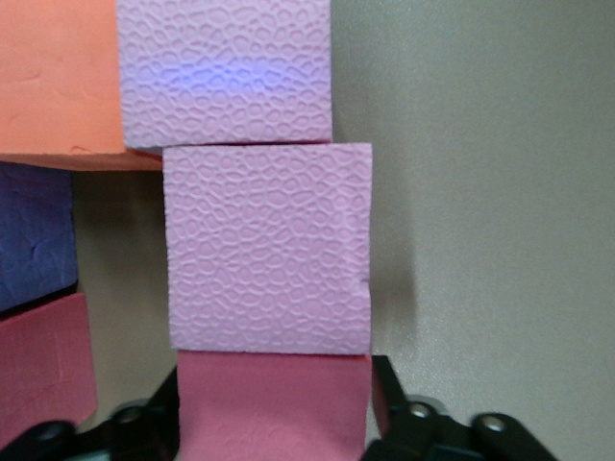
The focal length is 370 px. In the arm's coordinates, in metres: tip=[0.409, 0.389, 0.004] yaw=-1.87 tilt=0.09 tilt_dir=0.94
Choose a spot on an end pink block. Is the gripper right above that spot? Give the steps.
End pink block: pixel (257, 407)
Where the gripper would land: (285, 367)
Gap right in the image ≈ -0.002 m
Gap up in the image ≈ 0.010 m (measured in the arm's xy plane; from this camera angle, the point appears below the landing spot)
Image right, in the arm's axes = (cos(yaw), sin(yaw)) = (cos(-1.87), sin(-1.87)) = (-0.295, -0.956)
Image up, in the arm's axes = (-sin(yaw), cos(yaw)) = (0.956, -0.295)
Move = gap right × image right + gap up × image up = -0.002 × (-0.295, -0.956) + 0.010 × (0.956, -0.295) = (0.010, -0.001) m
Target = tip + move = (0.409, 0.389) + (0.010, -0.001) = (0.419, 0.388) m
Length of the move = √(0.010² + (-0.001)²) = 0.010 m
Lined up (within 0.02 m)? 0.010 < 0.02, so yes
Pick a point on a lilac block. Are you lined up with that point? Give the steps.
Lilac block: pixel (267, 221)
Where the gripper would land: (285, 367)
Gap right in the image ≈ 0.003 m
Gap up in the image ≈ 0.068 m
Image right, in the arm's axes = (cos(yaw), sin(yaw)) = (cos(-1.87), sin(-1.87)) = (-0.295, -0.956)
Image up, in the arm's axes = (-sin(yaw), cos(yaw)) = (0.956, -0.295)
Move = gap right × image right + gap up × image up = 0.003 × (-0.295, -0.956) + 0.068 × (0.956, -0.295) = (0.064, -0.023) m
Target = tip + move = (0.409, 0.389) + (0.064, -0.023) = (0.473, 0.366) m
Length of the move = √(0.064² + (-0.023)²) = 0.068 m
Lined up (within 0.02 m)? 0.068 ≥ 0.02, so no
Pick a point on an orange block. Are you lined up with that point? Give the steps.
Orange block: pixel (61, 106)
Where the gripper would land: (285, 367)
Gap right in the image ≈ -0.062 m
Gap up in the image ≈ 0.104 m
Image right, in the arm's axes = (cos(yaw), sin(yaw)) = (cos(-1.87), sin(-1.87)) = (-0.295, -0.956)
Image up, in the arm's axes = (-sin(yaw), cos(yaw)) = (0.956, -0.295)
Move = gap right × image right + gap up × image up = -0.062 × (-0.295, -0.956) + 0.104 × (0.956, -0.295) = (0.118, 0.029) m
Target = tip + move = (0.409, 0.389) + (0.118, 0.029) = (0.527, 0.418) m
Length of the move = √(0.118² + 0.029²) = 0.122 m
Lined up (within 0.02 m)? 0.122 ≥ 0.02, so no
